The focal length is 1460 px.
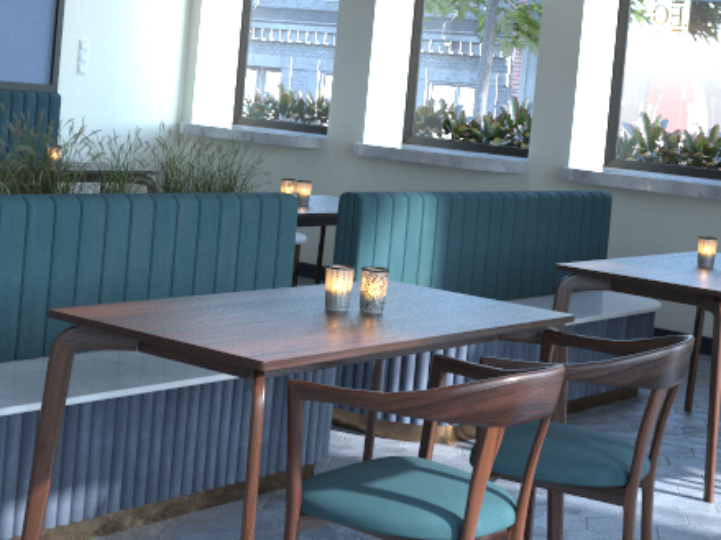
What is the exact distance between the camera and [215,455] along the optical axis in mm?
4606

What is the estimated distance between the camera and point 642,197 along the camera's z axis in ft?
29.0

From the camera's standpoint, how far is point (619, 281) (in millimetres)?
5709

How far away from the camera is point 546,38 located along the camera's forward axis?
9.16 m

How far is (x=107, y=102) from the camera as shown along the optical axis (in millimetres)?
10367

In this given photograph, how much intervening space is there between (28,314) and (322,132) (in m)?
6.55

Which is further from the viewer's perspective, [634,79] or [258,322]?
[634,79]

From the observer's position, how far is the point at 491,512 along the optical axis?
130 inches

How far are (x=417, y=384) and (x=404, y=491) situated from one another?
2.45m

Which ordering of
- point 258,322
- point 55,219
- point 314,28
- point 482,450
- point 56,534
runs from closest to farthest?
point 482,450
point 258,322
point 56,534
point 55,219
point 314,28

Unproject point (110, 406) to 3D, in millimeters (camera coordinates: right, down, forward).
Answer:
(-714, 387, 4192)

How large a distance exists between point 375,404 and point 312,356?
0.24 metres

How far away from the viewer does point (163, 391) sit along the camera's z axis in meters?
4.36

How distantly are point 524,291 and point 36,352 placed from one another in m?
3.00

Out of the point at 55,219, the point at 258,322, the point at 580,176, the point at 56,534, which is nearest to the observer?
the point at 258,322

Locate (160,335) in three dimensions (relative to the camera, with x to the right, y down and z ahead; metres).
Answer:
(-0.46, 0.15, 3.38)

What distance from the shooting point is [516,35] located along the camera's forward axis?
985cm

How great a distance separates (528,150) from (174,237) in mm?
5263

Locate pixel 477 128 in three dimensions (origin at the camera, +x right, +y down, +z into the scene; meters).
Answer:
(0.81, -0.98, 10.07)

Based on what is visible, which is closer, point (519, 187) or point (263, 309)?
point (263, 309)

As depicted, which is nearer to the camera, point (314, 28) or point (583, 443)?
point (583, 443)

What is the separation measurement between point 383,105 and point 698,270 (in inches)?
178

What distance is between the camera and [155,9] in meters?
10.6
